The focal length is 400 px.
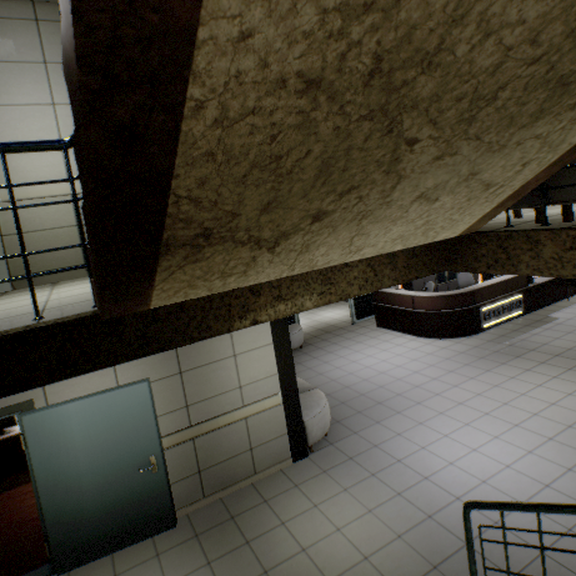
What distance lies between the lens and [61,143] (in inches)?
83.1

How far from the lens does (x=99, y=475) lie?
4995 mm

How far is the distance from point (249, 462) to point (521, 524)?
3.45 meters

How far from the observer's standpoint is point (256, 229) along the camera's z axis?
5.43 feet

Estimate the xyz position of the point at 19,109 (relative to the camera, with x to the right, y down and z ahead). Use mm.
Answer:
(-3131, -2086, 4293)

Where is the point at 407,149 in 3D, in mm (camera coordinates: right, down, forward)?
(462, -545, 1551)

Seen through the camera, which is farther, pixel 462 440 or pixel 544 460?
pixel 462 440

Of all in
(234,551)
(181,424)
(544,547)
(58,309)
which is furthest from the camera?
(181,424)

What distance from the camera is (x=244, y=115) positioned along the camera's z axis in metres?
1.03

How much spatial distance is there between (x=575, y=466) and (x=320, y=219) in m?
5.95

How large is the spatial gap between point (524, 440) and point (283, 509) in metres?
3.73

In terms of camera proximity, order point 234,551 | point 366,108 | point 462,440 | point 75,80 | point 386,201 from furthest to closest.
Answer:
point 462,440 > point 234,551 > point 386,201 > point 366,108 > point 75,80

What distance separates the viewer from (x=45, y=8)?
4.31 meters

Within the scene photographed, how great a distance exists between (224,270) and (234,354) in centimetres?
417

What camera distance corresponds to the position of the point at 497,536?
4.82 m

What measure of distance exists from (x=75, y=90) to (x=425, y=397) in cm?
822

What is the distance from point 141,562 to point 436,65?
5.96 metres

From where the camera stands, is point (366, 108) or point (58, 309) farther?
point (58, 309)

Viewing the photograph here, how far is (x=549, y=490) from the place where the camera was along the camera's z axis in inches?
213

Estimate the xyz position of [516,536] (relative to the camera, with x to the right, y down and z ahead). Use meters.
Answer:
(2.48, 2.68, 4.80)

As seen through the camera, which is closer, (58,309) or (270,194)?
(270,194)

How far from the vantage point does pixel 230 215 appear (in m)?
1.47

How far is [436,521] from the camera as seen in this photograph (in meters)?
5.12
